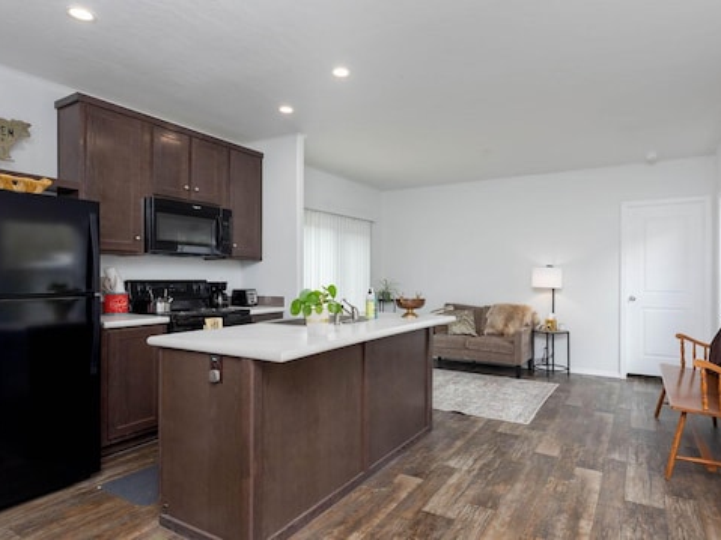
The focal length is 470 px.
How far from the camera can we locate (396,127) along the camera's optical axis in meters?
4.12

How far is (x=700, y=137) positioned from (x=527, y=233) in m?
2.18

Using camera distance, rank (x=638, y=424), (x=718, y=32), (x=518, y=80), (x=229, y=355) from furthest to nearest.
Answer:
1. (x=638, y=424)
2. (x=518, y=80)
3. (x=718, y=32)
4. (x=229, y=355)

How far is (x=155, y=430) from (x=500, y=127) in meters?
3.68

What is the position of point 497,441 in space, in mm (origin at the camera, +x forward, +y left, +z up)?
(3331, -988, -1233)

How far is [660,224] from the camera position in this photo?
5.21 metres

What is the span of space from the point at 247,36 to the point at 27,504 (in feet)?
9.06

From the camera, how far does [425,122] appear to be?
3.99 metres

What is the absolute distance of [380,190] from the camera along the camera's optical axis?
7.12m

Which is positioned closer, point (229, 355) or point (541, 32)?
point (229, 355)

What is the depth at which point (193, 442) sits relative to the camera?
2.18 m

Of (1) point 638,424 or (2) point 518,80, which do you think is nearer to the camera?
(2) point 518,80

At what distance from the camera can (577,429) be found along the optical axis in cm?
356

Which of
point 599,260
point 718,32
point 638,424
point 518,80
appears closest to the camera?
point 718,32

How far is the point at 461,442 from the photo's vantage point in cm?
332

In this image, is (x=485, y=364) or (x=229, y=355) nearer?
(x=229, y=355)

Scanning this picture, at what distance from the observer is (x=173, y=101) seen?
362 cm

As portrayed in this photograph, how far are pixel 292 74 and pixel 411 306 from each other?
68.4 inches

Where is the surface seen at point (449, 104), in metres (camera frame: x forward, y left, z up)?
(3.55, -0.68, 1.26)

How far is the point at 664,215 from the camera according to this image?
5182 mm

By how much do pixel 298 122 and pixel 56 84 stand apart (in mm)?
1741

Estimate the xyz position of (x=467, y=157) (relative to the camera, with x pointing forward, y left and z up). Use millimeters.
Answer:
(5127, -1184, 1247)

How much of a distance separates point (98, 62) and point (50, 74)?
0.47 metres
